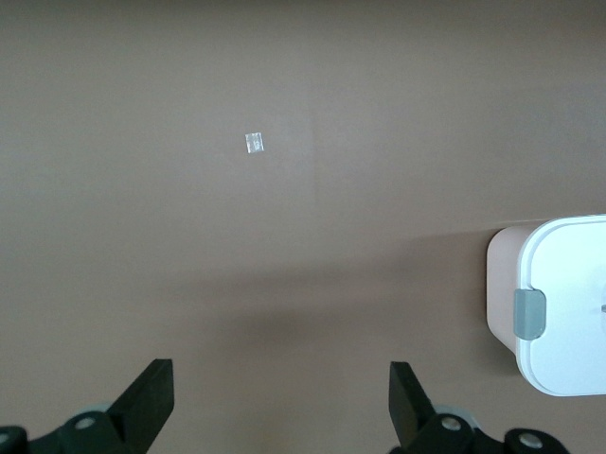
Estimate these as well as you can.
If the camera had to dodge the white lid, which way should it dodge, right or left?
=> left
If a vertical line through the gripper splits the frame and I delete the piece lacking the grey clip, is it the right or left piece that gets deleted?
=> left
